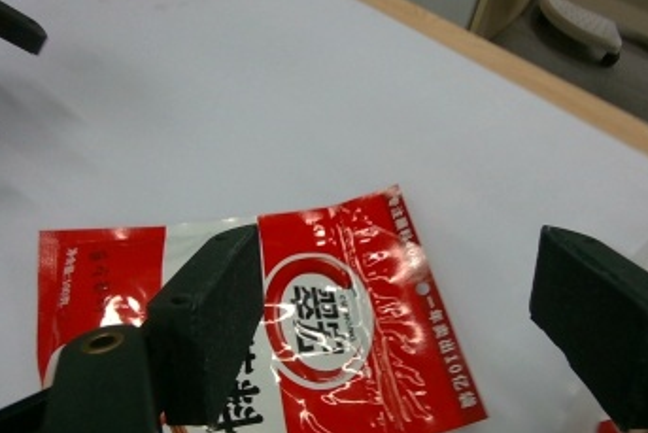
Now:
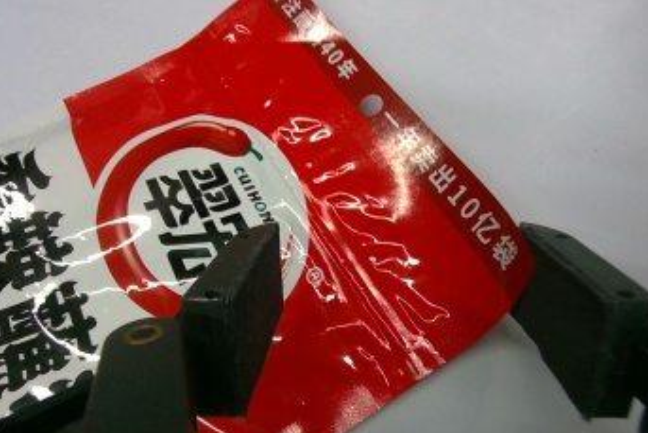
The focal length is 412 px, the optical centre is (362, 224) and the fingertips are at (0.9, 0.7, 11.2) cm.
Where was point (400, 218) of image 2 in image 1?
[417, 356]
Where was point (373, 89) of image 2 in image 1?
[426, 280]
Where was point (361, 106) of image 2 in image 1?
[417, 287]
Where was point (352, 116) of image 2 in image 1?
[410, 290]
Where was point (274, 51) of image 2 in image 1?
[379, 234]
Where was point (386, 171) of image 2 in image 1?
[418, 327]
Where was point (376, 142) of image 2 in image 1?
[418, 309]
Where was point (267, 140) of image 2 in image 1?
[361, 285]
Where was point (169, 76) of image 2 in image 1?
[317, 224]
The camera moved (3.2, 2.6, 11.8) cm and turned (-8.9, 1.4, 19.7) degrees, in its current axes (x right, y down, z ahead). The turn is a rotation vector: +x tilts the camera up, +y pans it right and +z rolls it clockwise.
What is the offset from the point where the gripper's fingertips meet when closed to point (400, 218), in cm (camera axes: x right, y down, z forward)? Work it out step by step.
Match in image 1: (417, 356)
Lens distortion: small
Without the rotation = (417, 356) rotated by (8.9, -1.4, -19.7) degrees = (434, 266)
Parallax in y = 266 - 218 = 48 px
Pixels from centre = 266 - 224 = 42 px
Depth = (focal length * move down - pixels from centre * move ahead) / parallax = (412 * 2.6 - 42 * 11.8) / 48 = (1071.2 - 495.6) / 48 = 575.6 / 48 = 12.0 cm
Right of the camera = (x - centre x) * depth / focal length = (400 - 362) * 12.0 / 412 = 1.1 cm
Down from the camera = (y - centre y) * depth / focal length = (218 - 224) * 12.0 / 412 = -0.2 cm
From the fingertips = (right, down, depth) - fingertips = (1.1, -0.2, 12.0) - (0.9, 0.7, 11.2) = (0.2, -0.9, 0.8) cm
Would the fingertips close on that exact spot? maybe
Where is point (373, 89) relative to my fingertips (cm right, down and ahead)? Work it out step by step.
Match in image 1: (426, 280)
Lens distortion: small
Without the rotation = (426, 280) rotated by (8.9, -1.4, -19.7) degrees = (420, 194)
Parallax in y = 194 - 89 = 105 px
Pixels from centre = 194 - 224 = -30 px
Depth = (focal length * move down - pixels from centre * move ahead) / parallax = (412 * 2.6 - (-30) * 11.8) / 105 = (1071.2 - (-354)) / 105 = 1425.2 / 105 = 13.6 cm
Right of the camera = (x - centre x) * depth / focal length = (373 - 362) * 13.6 / 412 = 0.4 cm
Down from the camera = (y - centre y) * depth / focal length = (89 - 224) * 13.6 / 412 = -4.5 cm
From the fingertips = (right, down, depth) - fingertips = (0.4, -4.5, 13.6) - (0.9, 0.7, 11.2) = (-0.5, -5.2, 2.4) cm
Would the fingertips close on that exact spot? no
